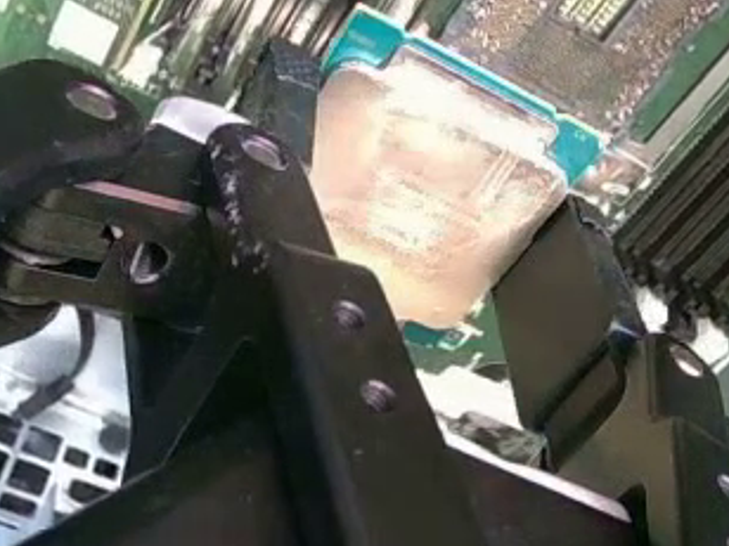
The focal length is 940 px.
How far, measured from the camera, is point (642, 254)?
0.24 meters

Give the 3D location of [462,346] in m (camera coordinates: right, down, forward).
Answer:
(0.028, 0.020, 0.268)

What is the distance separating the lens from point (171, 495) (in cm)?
7.0

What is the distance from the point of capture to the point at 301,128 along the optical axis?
0.12 m

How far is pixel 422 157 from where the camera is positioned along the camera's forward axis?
141 millimetres

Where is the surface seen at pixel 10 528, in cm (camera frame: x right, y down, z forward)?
(-10.2, 7.3, 27.3)

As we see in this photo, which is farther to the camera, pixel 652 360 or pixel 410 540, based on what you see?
pixel 652 360

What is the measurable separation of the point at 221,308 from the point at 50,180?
0.02 m

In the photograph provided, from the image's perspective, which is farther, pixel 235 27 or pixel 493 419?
pixel 493 419

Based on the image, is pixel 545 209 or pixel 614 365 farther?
pixel 545 209

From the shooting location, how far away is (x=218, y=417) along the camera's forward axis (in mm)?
94

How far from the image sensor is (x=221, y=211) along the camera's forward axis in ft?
0.34

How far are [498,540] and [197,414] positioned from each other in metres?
0.03

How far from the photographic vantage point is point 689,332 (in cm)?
24.0

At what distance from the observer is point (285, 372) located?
7.9 centimetres

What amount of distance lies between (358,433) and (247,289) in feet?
0.08

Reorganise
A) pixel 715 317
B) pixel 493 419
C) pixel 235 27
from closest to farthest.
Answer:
pixel 235 27
pixel 715 317
pixel 493 419

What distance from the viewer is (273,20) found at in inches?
8.09

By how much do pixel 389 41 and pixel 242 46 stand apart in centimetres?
8.3

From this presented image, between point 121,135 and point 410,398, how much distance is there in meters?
0.04

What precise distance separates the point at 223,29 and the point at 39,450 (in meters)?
0.16

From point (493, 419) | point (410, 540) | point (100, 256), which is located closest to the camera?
point (410, 540)

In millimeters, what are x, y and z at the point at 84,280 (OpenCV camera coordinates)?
(-30, 1, 102)
